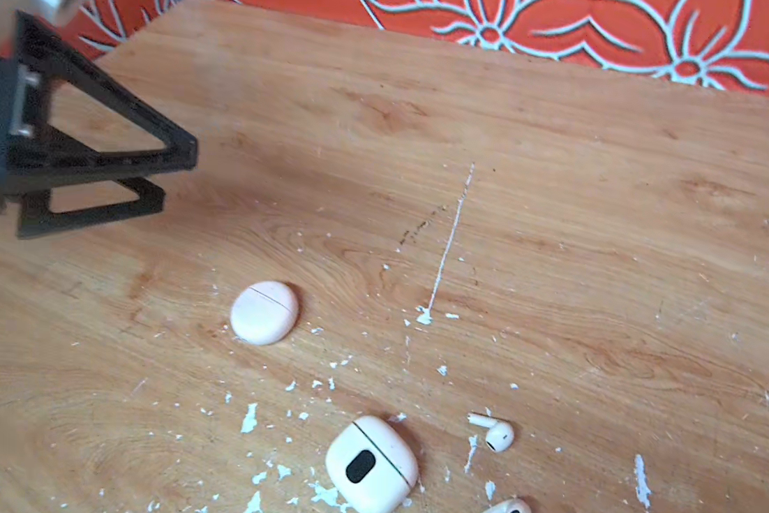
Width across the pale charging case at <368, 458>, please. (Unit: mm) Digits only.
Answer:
53
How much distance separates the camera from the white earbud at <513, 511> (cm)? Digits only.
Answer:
27.0
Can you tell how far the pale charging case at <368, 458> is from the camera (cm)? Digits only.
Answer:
28.0
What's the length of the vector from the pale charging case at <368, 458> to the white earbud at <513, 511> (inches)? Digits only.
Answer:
3.5
